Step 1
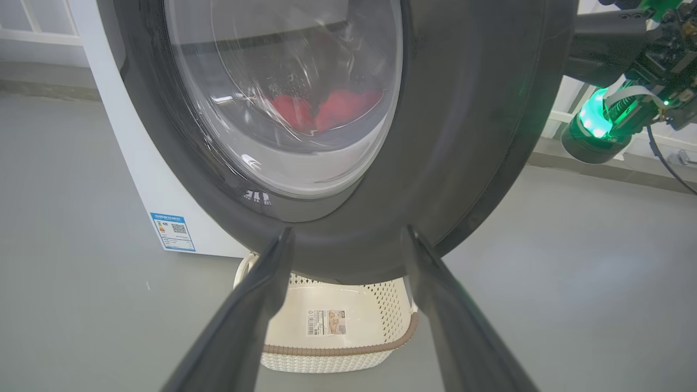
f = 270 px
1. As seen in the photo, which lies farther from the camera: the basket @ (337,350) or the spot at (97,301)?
The spot at (97,301).
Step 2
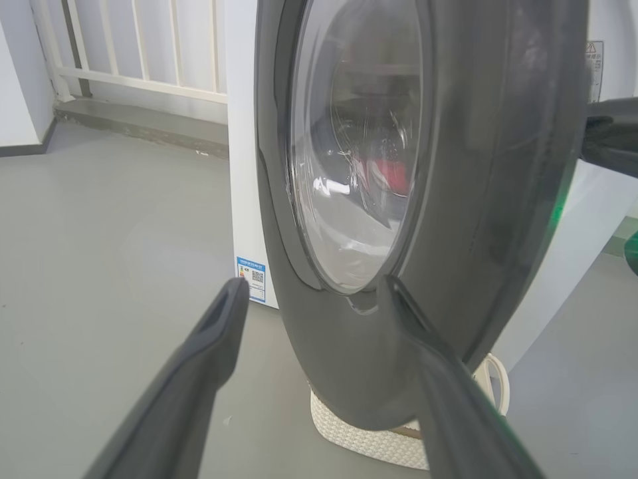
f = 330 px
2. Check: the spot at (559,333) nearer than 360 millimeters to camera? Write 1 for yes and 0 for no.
0
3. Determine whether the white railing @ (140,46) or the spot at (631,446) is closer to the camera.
The spot at (631,446).
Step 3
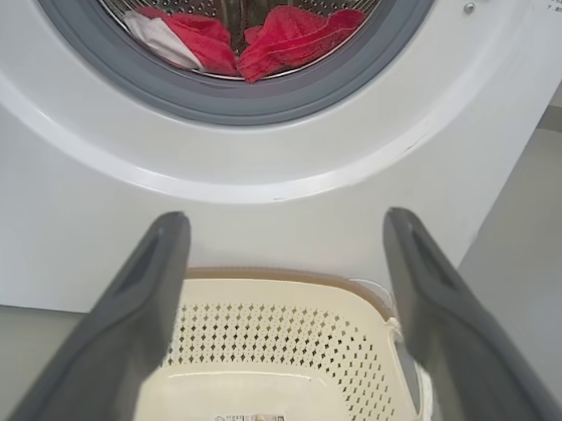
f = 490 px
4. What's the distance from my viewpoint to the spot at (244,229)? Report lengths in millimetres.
492 millimeters.
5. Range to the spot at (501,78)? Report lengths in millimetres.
387 millimeters.
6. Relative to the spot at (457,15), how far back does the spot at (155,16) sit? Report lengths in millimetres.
77 millimeters.
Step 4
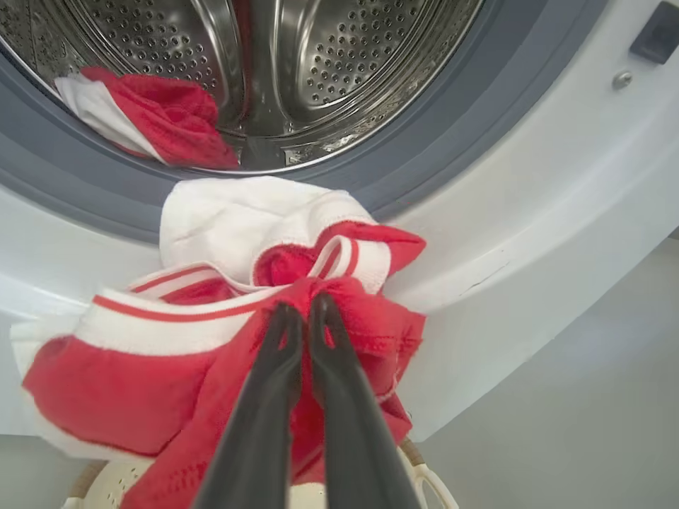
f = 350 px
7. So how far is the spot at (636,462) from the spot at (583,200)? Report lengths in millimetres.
609 millimeters.
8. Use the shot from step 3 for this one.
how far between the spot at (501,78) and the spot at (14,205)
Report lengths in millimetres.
450 millimeters.
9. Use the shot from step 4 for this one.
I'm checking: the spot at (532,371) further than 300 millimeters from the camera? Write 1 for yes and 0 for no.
1
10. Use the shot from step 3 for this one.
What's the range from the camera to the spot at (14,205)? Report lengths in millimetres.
466 millimeters.
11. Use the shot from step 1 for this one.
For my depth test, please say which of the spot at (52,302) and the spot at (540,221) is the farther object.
The spot at (540,221).
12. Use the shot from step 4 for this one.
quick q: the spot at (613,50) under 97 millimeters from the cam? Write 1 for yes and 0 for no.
0
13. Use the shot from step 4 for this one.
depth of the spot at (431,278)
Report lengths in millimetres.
227 millimeters.
